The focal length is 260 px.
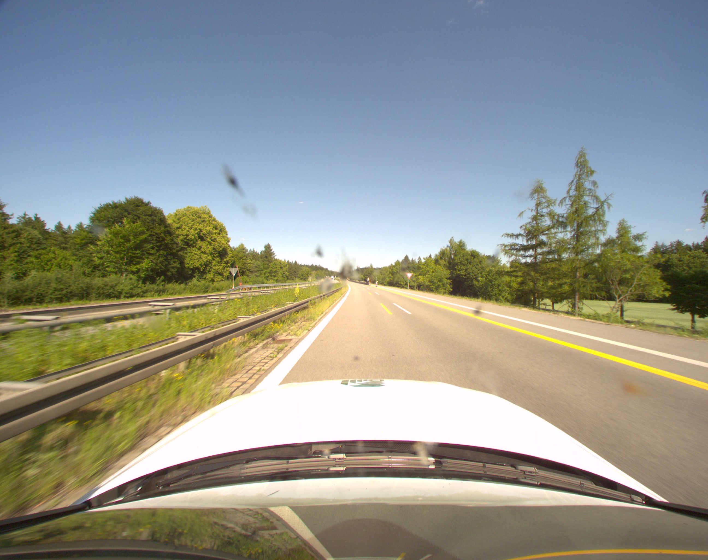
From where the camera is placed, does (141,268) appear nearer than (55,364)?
No

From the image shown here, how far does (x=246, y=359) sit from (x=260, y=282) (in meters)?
45.6

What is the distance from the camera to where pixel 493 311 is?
1257 centimetres

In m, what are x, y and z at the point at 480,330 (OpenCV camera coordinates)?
(3.56, 1.50, 7.74)

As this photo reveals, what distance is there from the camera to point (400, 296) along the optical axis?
24.7m

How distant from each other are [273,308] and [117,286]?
58.7ft

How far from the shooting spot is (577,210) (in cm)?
1562

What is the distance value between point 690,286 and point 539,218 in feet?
57.7

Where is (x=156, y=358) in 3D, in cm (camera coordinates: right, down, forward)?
(-242, 94, 317)

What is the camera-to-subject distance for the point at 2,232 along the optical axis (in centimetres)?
4107

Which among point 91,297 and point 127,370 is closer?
point 127,370

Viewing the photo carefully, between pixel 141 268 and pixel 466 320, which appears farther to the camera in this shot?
pixel 141 268

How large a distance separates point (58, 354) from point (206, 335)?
4.97 ft

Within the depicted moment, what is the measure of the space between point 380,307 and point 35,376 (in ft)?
43.1

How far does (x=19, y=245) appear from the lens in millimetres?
41323

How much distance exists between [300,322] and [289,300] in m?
1.87

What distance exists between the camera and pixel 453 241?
3129 inches

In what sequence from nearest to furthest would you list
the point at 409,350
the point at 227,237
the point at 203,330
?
the point at 203,330, the point at 409,350, the point at 227,237

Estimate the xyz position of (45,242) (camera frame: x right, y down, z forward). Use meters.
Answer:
(-52.91, -6.05, 44.67)

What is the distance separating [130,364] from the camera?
2.79 metres

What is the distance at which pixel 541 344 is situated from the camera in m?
5.94

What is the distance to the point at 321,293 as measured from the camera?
641 inches

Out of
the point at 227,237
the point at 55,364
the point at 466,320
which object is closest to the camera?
the point at 55,364
